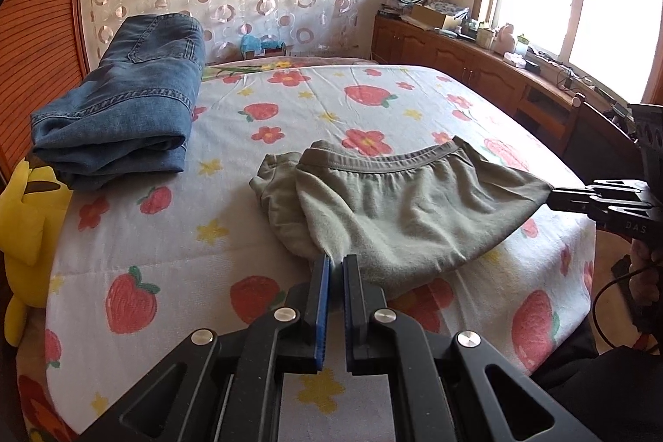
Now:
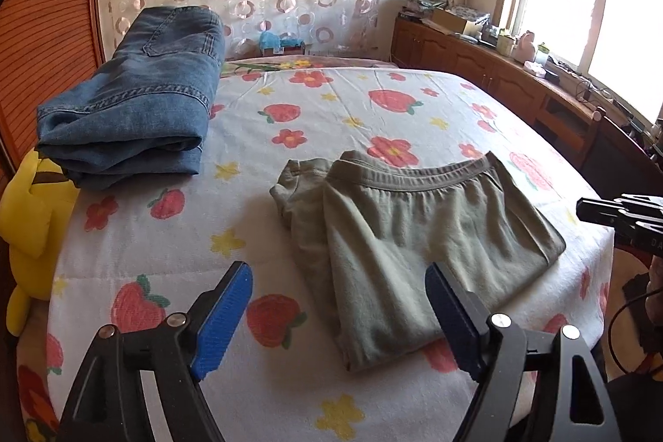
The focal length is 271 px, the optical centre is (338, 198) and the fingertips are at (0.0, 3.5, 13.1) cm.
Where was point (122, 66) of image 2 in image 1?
[109, 73]
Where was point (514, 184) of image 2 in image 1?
[483, 160]
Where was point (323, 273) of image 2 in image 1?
[300, 252]
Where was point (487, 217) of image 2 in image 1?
[458, 189]
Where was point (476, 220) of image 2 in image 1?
[448, 193]
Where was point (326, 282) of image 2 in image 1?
[303, 260]
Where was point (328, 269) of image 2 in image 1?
[304, 248]
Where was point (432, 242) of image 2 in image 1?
[403, 213]
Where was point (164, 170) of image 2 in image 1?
[151, 169]
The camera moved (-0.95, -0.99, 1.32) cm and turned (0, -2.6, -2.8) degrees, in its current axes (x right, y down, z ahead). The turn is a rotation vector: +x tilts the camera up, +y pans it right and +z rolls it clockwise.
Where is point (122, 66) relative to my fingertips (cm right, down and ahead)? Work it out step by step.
Same point in image 1: (109, 73)
Lens distortion: too large to triangulate
Depth by eye ≈ 17.1 cm
Right of the camera ≈ -20.3 cm
Down from the camera ≈ -12.5 cm
From the fingertips = (right, down, depth) - fingertips = (-20.3, -12.5, 17.1) - (0.0, 3.5, 13.1) = (-20.3, -16.0, 4.0) cm
Between the fingers? no
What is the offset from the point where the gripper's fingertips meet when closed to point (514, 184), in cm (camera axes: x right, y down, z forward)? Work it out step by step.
Same point in image 1: (483, 160)
Lens distortion: too large to triangulate
Depth by eye ≈ 20.9 cm
Right of the camera ≈ 16.1 cm
Down from the camera ≈ -1.2 cm
From the fingertips = (right, down, depth) - fingertips = (16.1, -1.2, 20.9) - (0.0, 3.5, 13.1) = (16.1, -4.7, 7.8) cm
Between the fingers? no
